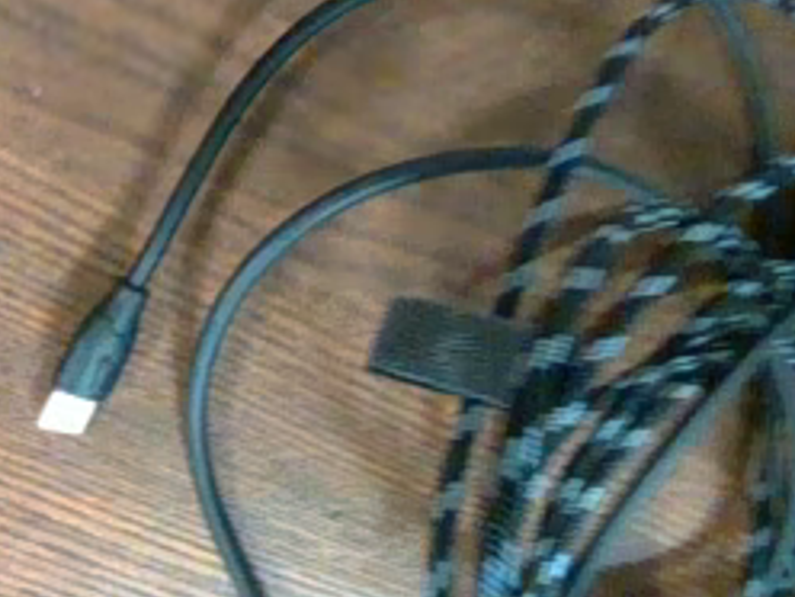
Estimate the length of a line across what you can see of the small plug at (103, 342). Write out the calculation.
Real size ≈ 2.8 cm
Opposite edges: (59, 431), (131, 287)
Size in pixels = √((131 − 59)² + (431 − 287)²) = 161 px
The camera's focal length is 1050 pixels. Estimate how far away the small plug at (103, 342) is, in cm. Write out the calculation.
Distance from the camera = focal length × real size ÷ size in pixels = 1050 × 2.8 ÷ 161 = 18.3 cm
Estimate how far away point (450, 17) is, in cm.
19.4
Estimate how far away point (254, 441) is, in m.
0.193
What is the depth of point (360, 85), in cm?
19.0
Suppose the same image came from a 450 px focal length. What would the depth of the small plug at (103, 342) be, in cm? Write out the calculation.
Distance from the camera = focal length × real size ÷ size in pixels = 450 × 2.8 ÷ 161 = 7.8 cm
